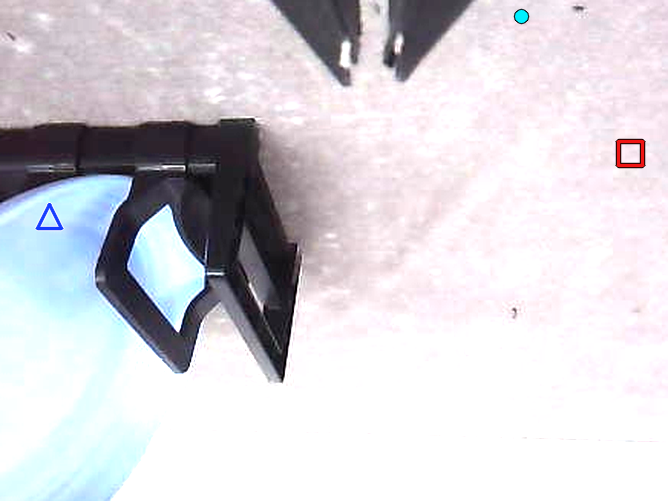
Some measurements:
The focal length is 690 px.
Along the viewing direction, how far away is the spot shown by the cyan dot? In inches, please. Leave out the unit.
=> 9.8
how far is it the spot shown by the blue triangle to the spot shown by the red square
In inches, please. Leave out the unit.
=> 10.0
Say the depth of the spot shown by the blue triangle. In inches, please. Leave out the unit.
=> 11.7
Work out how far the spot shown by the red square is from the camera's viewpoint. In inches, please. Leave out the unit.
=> 12.2
